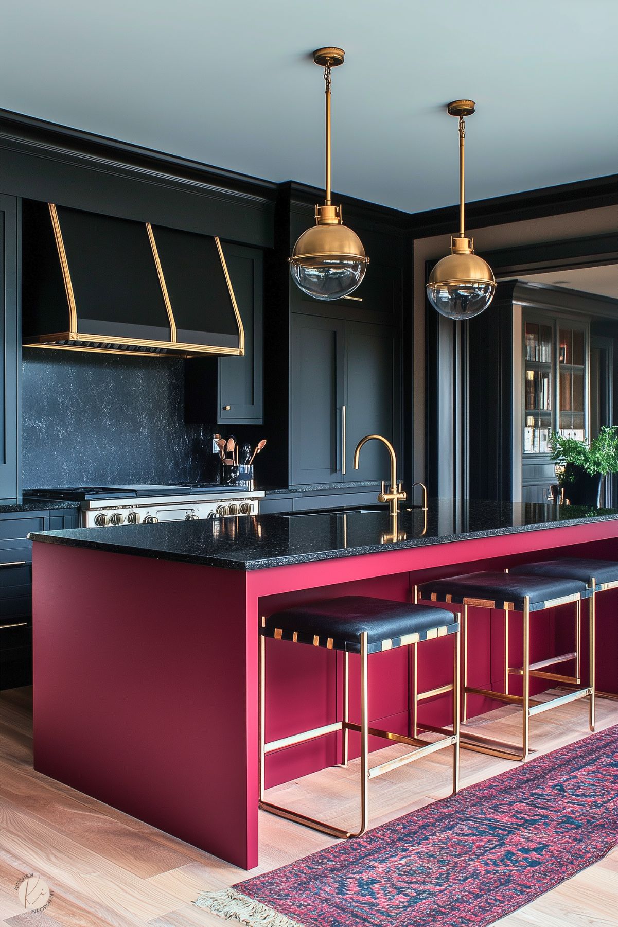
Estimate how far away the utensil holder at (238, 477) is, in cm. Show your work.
Endpoints: (224, 476), (254, 476)
Physical size ≈ 18.4 cm
Size in the image = 254 − 224 = 30 px
Focal length ≈ 880 px
Depth = focal length × physical size ÷ size in the image = 880 × 18.4 ÷ 30 = 539.7 cm
